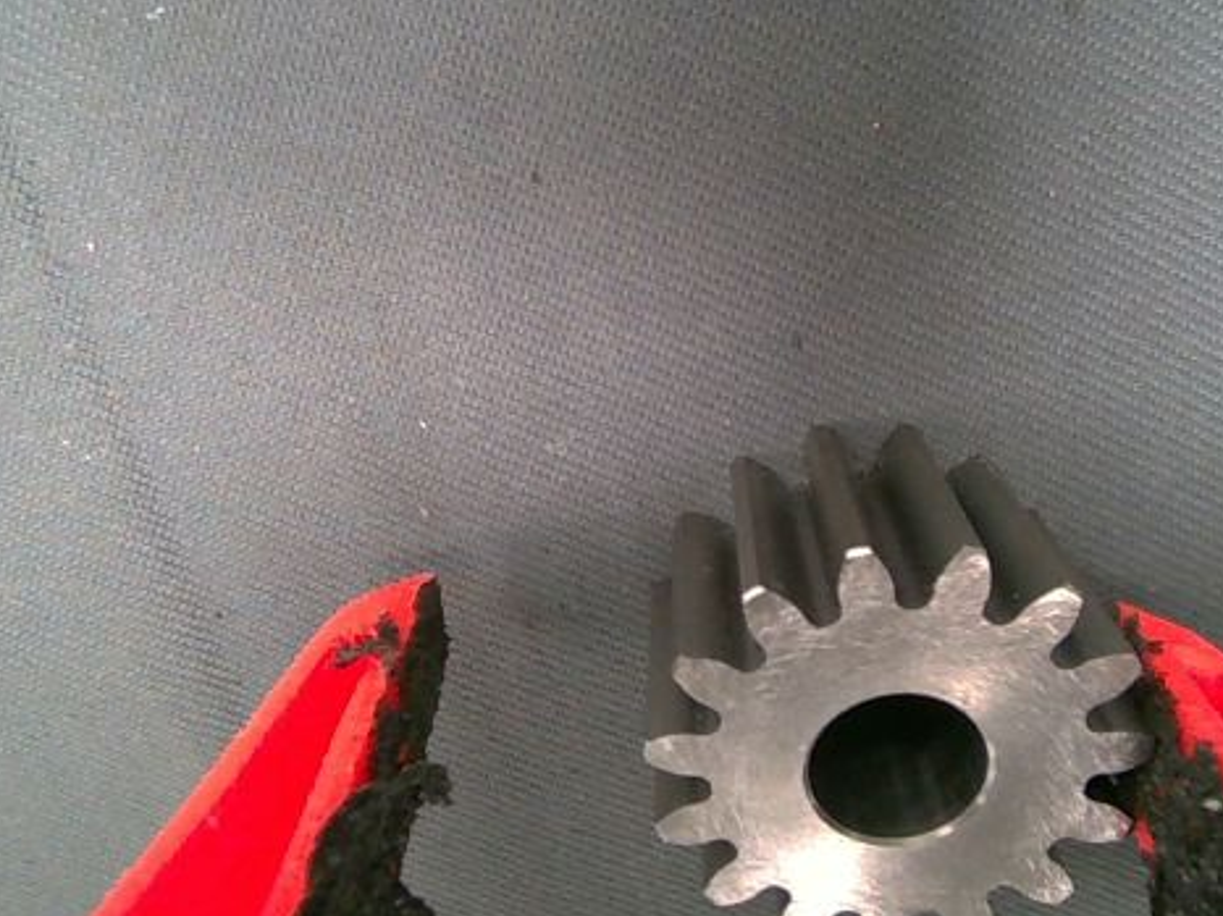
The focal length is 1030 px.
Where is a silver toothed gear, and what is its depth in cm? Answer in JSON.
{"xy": [898, 757], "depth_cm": 8.9}
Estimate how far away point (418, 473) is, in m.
0.105
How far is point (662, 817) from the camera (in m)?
0.085
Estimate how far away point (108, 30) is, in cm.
9.0
